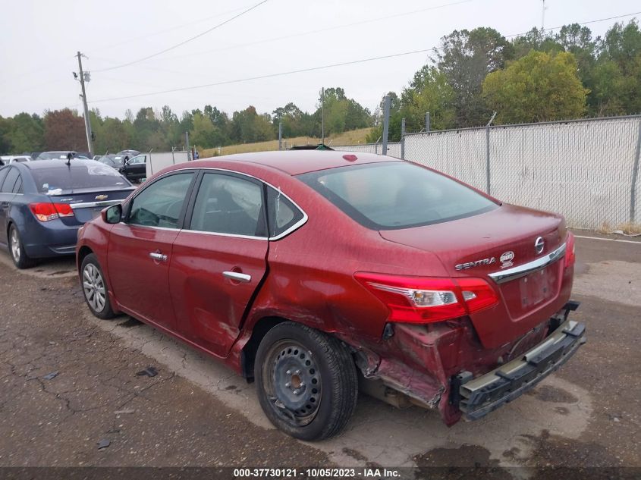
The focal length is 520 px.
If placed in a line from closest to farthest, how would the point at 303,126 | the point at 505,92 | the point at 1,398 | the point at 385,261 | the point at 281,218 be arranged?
the point at 385,261 → the point at 281,218 → the point at 1,398 → the point at 505,92 → the point at 303,126

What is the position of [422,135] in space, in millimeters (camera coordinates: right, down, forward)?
(2614, -2672, 13211)

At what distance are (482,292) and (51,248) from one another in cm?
619

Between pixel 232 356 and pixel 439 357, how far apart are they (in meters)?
1.48

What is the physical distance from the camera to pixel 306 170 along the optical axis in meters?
3.26

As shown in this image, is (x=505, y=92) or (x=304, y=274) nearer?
(x=304, y=274)

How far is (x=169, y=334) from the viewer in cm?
395

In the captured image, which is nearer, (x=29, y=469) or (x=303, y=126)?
(x=29, y=469)

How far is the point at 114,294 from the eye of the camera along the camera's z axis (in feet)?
15.4

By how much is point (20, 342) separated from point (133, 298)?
4.22 feet

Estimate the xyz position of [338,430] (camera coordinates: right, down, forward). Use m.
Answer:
(0.10, 1.06, 2.89)

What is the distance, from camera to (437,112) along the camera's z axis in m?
47.6

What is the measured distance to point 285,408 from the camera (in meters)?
3.04

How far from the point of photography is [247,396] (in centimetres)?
360

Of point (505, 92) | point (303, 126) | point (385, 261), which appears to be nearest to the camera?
point (385, 261)

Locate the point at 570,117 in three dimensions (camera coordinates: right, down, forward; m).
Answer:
(22.90, -11.24, 47.34)

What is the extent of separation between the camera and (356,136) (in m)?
57.5

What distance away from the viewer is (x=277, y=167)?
3314mm

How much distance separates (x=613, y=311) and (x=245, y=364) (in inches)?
143

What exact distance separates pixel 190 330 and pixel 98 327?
1.81 m

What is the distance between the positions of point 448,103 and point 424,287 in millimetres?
49110

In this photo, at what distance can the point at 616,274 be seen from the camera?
20.3ft

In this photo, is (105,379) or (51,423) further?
(105,379)
